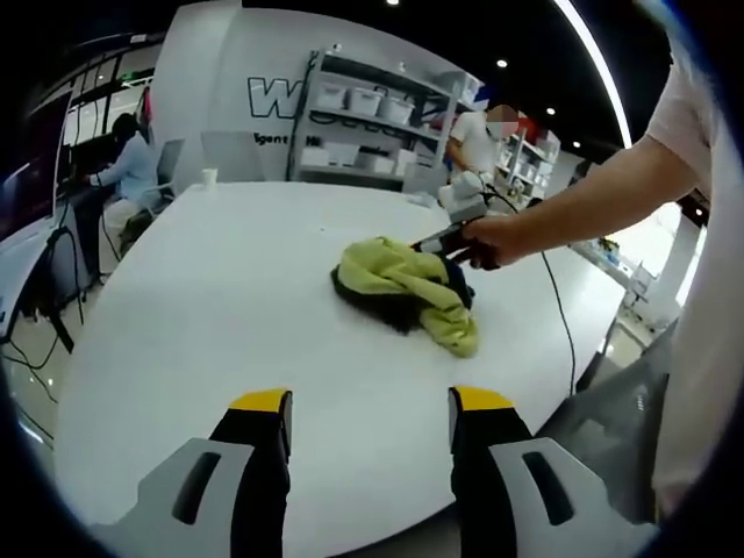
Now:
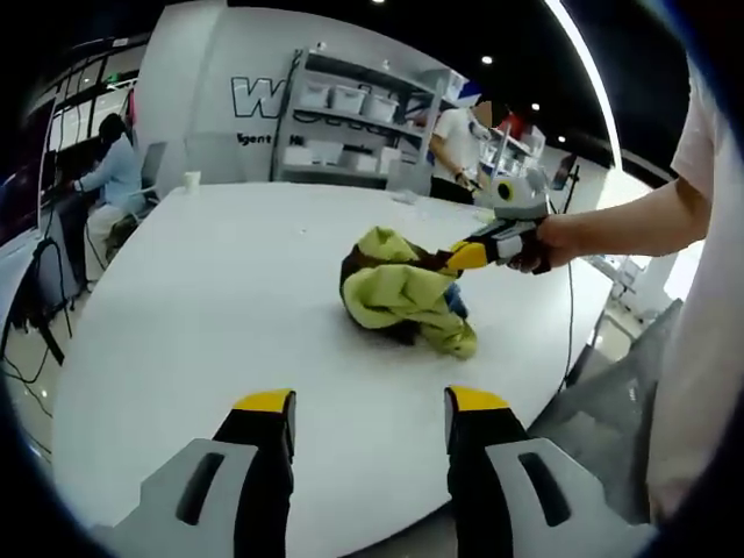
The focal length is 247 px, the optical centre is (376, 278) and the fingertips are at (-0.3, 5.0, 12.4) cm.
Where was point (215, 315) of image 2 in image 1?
[226, 310]
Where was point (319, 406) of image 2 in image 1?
[321, 402]
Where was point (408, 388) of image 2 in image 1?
[411, 387]
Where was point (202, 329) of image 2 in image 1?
[212, 324]
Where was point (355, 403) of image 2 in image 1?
[356, 400]
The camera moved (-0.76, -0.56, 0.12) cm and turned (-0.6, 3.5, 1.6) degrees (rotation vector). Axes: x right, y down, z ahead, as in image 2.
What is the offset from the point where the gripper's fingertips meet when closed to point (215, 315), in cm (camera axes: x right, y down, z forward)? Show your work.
In image 1: (226, 310)
Lens distortion: too large to triangulate
Estimated depth ≈ 28.2 cm
Right of the camera ≈ -22.0 cm
Down from the camera ≈ 5.1 cm
From the fingertips = (right, down, depth) - fingertips = (-22.0, 5.1, 28.2) - (-0.3, 5.0, 12.4) = (-21.7, 0.1, 15.8) cm
Between the fingers? no
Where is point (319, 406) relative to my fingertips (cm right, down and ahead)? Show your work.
In image 1: (321, 402)
Lens distortion: too large to triangulate
Estimated depth ≈ 22.1 cm
Right of the camera ≈ -5.8 cm
Down from the camera ≈ 13.0 cm
From the fingertips = (right, down, depth) - fingertips = (-5.8, 13.0, 22.1) - (-0.3, 5.0, 12.4) = (-5.5, 8.0, 9.7) cm
Between the fingers? no
